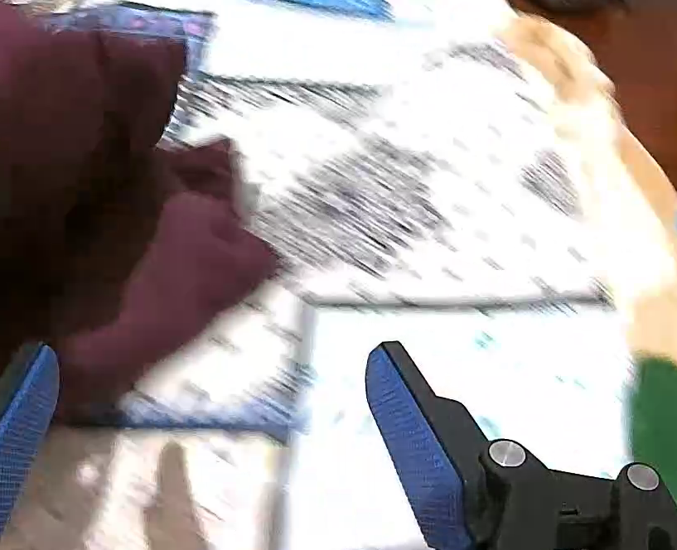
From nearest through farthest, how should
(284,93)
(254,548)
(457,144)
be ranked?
1. (254,548)
2. (457,144)
3. (284,93)

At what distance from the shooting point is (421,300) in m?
0.20

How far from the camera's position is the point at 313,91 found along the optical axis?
34.1 cm

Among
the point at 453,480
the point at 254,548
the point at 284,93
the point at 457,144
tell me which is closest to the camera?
the point at 453,480

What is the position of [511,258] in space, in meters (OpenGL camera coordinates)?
(0.075, 0.005, -0.212)

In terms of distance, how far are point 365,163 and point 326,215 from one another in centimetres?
4.3

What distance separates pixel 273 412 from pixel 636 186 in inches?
10.37

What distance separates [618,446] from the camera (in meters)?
0.16

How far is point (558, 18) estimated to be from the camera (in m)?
1.22

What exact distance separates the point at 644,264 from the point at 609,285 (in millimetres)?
46

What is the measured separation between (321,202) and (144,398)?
0.425 feet

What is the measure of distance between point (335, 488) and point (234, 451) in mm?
36

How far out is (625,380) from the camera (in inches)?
6.98

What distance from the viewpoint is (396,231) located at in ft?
0.75

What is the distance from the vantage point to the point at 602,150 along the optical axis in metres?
0.28

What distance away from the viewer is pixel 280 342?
0.615 ft

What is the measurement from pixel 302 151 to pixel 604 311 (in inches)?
7.89

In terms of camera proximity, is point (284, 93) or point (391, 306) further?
point (284, 93)

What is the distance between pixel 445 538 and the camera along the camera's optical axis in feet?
0.26

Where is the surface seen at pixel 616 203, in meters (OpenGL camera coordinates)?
(0.167, 0.036, -0.267)

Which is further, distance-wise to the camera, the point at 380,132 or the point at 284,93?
the point at 284,93

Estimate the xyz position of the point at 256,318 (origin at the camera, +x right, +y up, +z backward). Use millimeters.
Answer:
(-31, -17, -192)

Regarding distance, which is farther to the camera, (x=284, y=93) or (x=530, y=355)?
(x=284, y=93)
